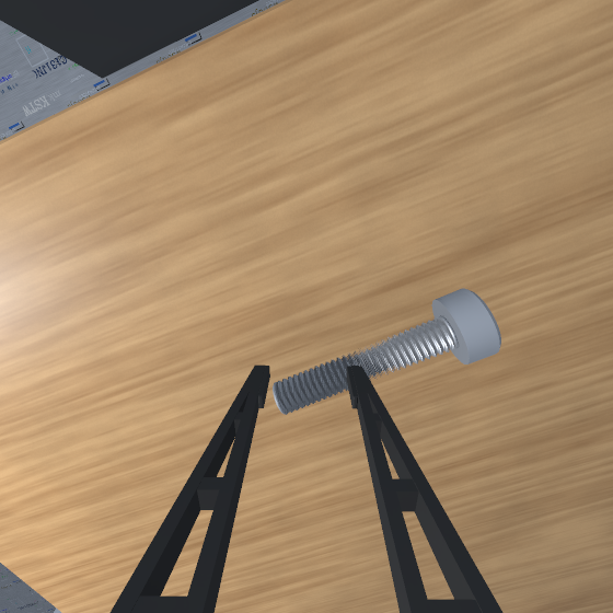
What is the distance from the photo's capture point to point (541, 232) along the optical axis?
0.17 meters

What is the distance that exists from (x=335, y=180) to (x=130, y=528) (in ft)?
0.98

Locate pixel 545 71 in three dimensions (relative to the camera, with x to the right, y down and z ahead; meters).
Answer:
(0.110, -0.108, 0.139)

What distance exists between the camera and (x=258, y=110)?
0.14 meters

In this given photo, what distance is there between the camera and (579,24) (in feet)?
0.44

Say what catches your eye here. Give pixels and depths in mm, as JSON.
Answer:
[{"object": "bolt", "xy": [451, 330], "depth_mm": 156}]

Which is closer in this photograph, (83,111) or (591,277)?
(83,111)

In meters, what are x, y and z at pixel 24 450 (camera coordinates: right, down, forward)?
(-0.196, 0.100, 0.211)

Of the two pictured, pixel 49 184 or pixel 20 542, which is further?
pixel 20 542

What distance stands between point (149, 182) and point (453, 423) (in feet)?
0.79

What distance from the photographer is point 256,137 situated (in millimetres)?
146

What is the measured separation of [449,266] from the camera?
0.17 m

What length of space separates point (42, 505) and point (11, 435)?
0.07 m

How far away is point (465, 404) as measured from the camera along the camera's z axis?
0.21 meters

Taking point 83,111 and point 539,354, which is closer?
point 83,111

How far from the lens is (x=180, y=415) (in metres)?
0.20

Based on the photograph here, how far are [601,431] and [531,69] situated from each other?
0.24 m

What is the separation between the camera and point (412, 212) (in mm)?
160
